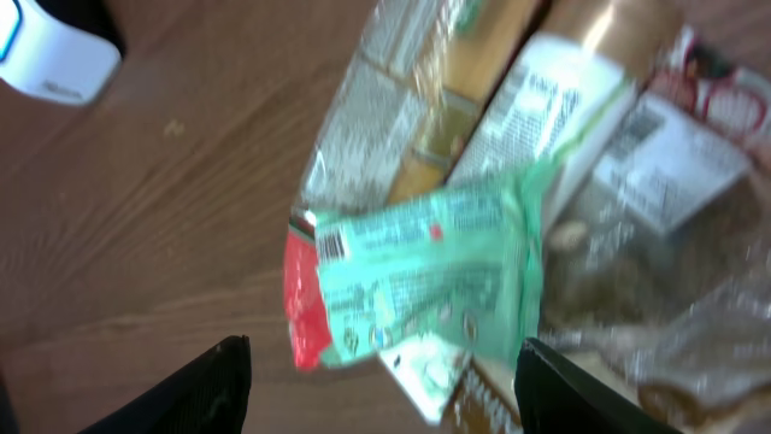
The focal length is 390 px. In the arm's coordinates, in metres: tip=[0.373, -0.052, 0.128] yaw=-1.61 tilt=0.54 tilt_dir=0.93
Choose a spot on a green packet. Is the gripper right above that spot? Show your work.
Green packet: at (429, 269)
Spot straight below the gripper: (457, 284)
Error right in the picture ≈ -0.013 m
Error up in the picture ≈ 0.003 m
Picture right, in the arm's axes = (cos(yaw), sin(yaw)) = (cos(-1.61), sin(-1.61)) = (-0.039, -0.999)
Picture up, in the arm's axes = (-sin(yaw), cos(yaw)) = (0.999, -0.039)
Move = error right * picture right + error up * picture up = -0.013 * (-0.039, -0.999) + 0.003 * (0.999, -0.039) = (0.004, 0.013) m
Target = tip + move = (0.373, -0.052) + (0.004, 0.013) = (0.377, -0.039) m
Distance to move = sqrt(0.004^2 + 0.013^2) = 0.014 m
Lined up (within 0.02 m)? 0.014 < 0.02, so yes
